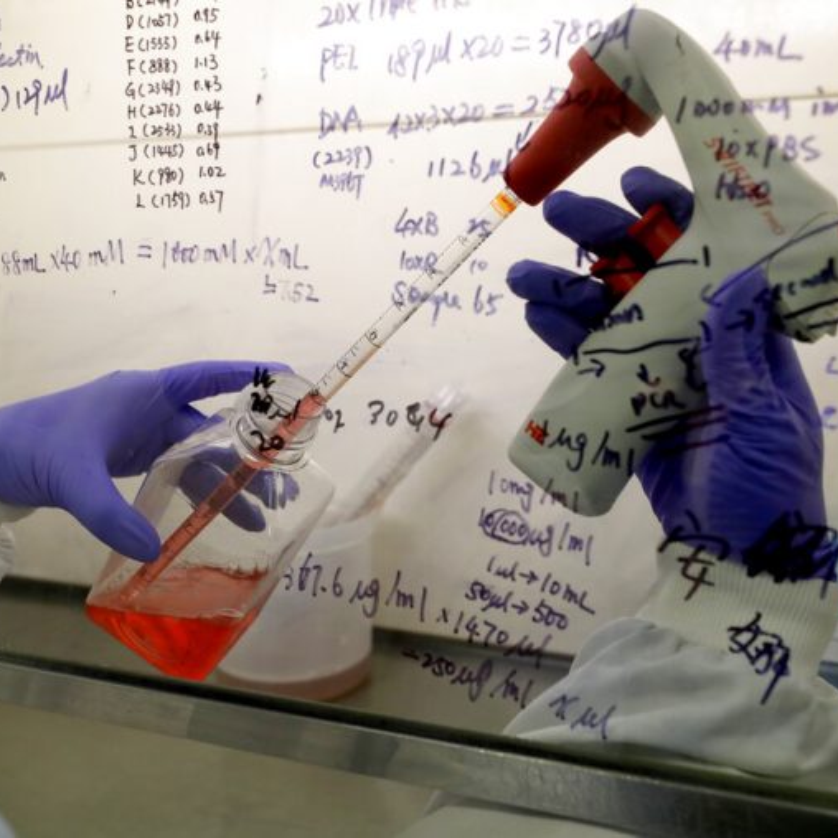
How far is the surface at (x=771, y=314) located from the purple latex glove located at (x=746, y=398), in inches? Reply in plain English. My estimate is 1.0 in.
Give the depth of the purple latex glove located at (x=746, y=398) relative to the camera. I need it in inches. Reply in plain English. Somewhere near 13.1 in.
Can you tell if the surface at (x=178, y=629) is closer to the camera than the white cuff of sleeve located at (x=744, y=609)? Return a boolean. False
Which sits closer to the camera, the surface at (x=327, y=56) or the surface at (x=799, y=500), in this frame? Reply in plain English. Going with the surface at (x=799, y=500).
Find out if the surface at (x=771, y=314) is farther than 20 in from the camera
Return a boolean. False
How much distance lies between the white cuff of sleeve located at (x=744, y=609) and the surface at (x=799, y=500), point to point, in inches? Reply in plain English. I'd say 1.5 in.
